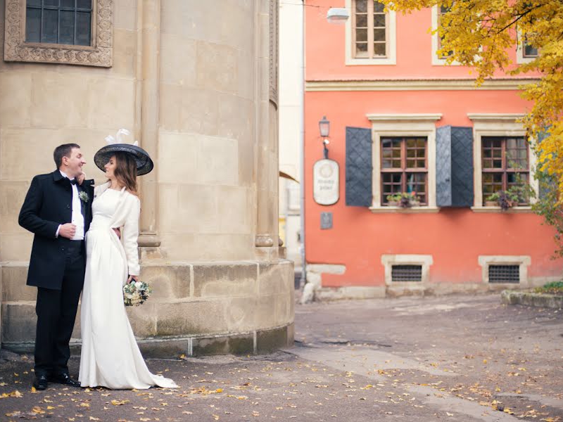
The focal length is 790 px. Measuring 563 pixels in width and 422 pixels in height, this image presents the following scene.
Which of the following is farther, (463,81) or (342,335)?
(463,81)

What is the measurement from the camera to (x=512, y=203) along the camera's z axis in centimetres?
2066

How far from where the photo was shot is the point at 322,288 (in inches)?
815

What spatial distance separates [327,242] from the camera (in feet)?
68.6

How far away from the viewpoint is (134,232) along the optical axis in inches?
266

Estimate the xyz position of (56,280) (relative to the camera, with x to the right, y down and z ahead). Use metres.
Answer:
(-1.86, 0.57, 6.49)

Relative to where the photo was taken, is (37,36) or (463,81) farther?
(463,81)

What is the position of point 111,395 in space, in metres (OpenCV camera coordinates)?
(-1.35, 1.47, 6.26)

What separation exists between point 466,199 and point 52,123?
14.2m

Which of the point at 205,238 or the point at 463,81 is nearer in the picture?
the point at 205,238

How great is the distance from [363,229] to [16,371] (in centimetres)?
1443

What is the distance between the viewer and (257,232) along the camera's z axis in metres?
9.66

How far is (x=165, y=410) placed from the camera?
5831 mm

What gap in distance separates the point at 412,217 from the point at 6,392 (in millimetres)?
15716

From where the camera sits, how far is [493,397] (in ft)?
23.5

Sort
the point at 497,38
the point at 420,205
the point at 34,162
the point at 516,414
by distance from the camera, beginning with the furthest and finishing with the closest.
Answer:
the point at 420,205, the point at 497,38, the point at 34,162, the point at 516,414

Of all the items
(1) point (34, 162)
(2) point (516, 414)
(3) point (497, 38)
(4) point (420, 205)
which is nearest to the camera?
(2) point (516, 414)

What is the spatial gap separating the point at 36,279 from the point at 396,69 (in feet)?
52.6

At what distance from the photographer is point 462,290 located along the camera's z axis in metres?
20.7

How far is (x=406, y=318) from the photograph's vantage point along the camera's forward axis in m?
15.4

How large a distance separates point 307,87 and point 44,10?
1298cm

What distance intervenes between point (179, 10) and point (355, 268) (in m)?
12.9

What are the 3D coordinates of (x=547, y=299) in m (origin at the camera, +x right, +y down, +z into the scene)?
(5.00, 1.67, 14.86)
